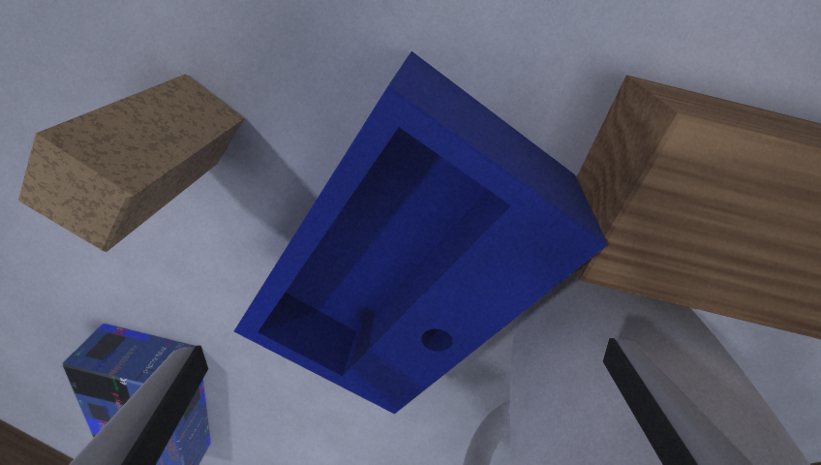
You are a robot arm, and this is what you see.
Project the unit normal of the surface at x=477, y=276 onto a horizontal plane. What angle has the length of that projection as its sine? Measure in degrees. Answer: ~0°
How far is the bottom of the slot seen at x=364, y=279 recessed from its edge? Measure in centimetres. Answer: ~2.0 cm
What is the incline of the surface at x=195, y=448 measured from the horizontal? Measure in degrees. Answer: ~90°
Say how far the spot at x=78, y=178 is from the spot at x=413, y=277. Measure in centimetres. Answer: ~8.7 cm
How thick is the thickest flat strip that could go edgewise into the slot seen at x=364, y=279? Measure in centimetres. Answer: ~3.1 cm
